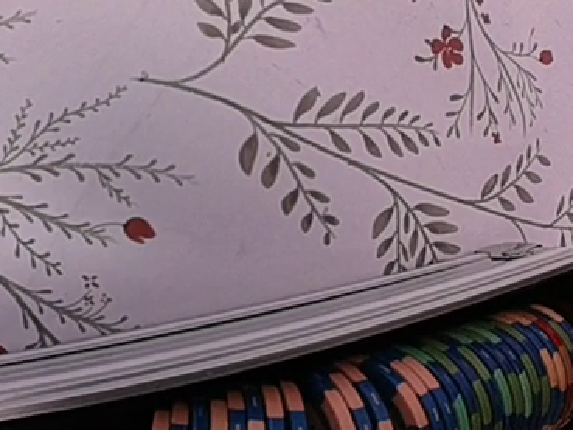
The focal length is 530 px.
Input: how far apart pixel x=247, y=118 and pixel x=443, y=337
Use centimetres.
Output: 7.1
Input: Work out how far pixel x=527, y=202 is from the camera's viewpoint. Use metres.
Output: 0.170
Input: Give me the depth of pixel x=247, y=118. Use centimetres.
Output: 12.7
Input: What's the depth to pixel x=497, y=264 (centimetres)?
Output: 13.5
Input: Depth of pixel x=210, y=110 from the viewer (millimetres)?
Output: 123
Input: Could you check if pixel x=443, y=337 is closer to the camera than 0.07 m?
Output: No.
